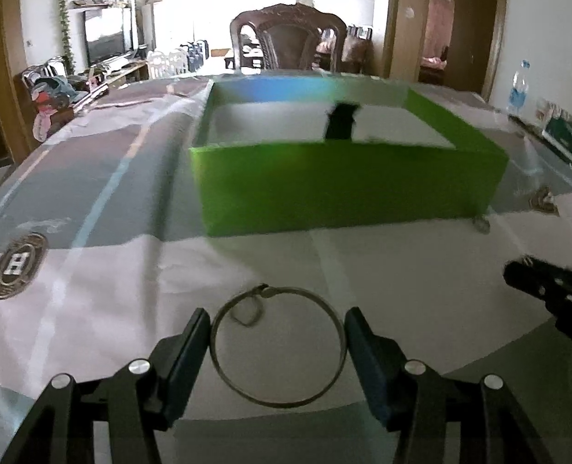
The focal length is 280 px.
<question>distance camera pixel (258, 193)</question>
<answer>18.8 centimetres</answer>
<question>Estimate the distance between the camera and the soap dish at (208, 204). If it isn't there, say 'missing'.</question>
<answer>missing</answer>
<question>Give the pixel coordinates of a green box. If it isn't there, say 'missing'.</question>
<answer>(345, 188)</answer>
